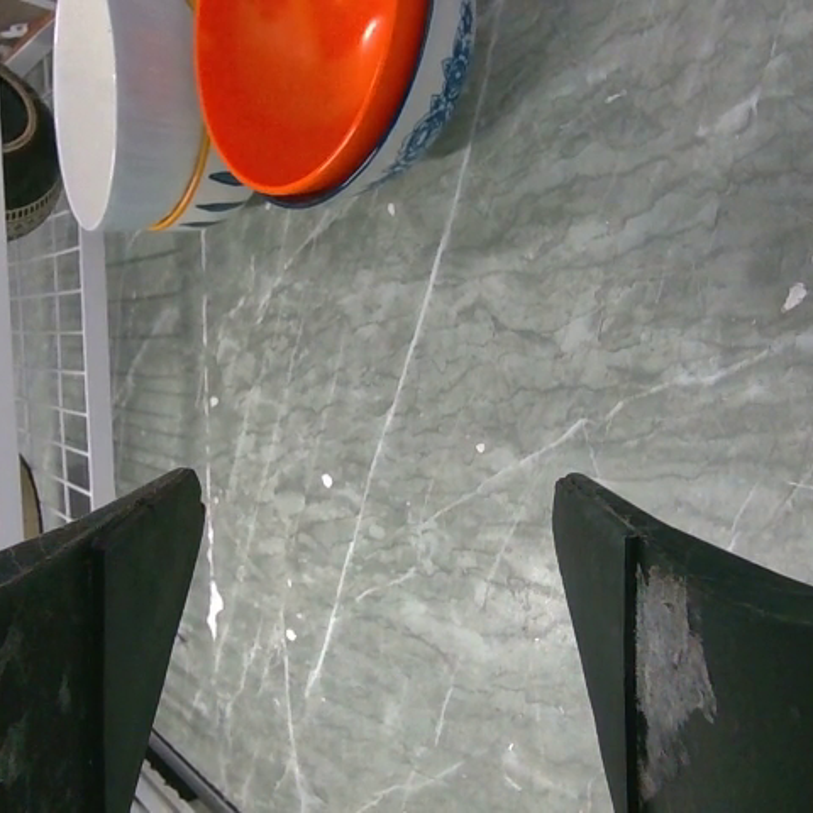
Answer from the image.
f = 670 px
Along the gripper's pointing direction, the patterned bowl @ [436, 85] lies ahead of the fingertips by 12.3 cm.
In the pointing direction, the distance still to close between the jaws and the orange bowl @ [305, 80] is 17.2 cm.
The fingertips would draw level with the white bowl @ [136, 156] after a forward move of 16.8 cm.
Measured left/right from the fingertips, the white bowl @ [136, 156] sits 10.7 cm left.
